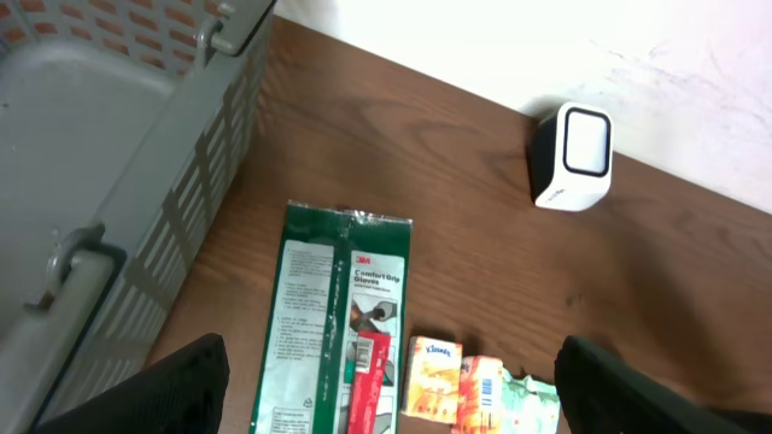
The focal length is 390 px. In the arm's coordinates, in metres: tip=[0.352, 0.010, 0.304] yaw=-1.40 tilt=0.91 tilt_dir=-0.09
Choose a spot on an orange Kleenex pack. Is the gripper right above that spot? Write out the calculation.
Orange Kleenex pack: pixel (452, 381)
Going straight down, the gripper lands at: (284, 377)
Error right in the picture ≈ 0.158 m
Error up in the picture ≈ -0.002 m
Picture right, in the arm's axes = (cos(yaw), sin(yaw)) = (cos(-1.40), sin(-1.40)) = (0.170, -0.985)
Picture up, in the arm's axes = (-sin(yaw), cos(yaw)) = (0.985, 0.170)
Move = error right × picture right + error up × picture up = 0.158 × (0.170, -0.985) + (-0.002) × (0.985, 0.170) = (0.025, -0.156) m
Target = tip + move = (0.352, 0.010) + (0.025, -0.156) = (0.377, -0.146) m
Length of the move = √(0.025² + (-0.156)²) = 0.158 m
Lined up (within 0.02 m)? 0.158 ≥ 0.02, so no
